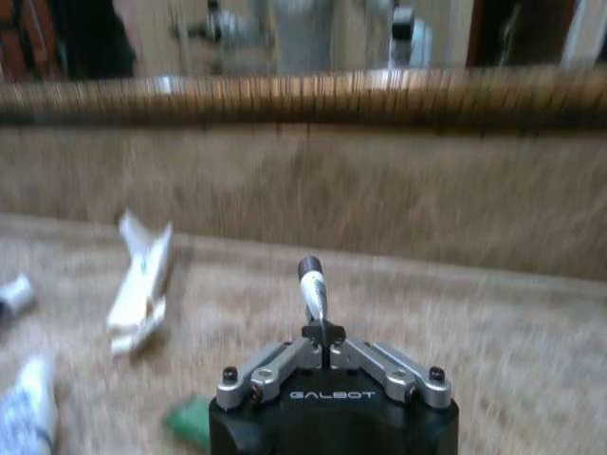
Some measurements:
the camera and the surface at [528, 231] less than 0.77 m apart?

yes

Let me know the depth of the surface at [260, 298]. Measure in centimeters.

About 37.3 cm.

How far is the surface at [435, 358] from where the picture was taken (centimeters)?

Around 29.1 cm.

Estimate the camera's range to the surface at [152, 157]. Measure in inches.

Somewhere near 17.9 in.

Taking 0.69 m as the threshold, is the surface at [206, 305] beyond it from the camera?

no

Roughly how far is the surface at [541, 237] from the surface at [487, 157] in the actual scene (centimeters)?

Straight line: 9.5 cm.

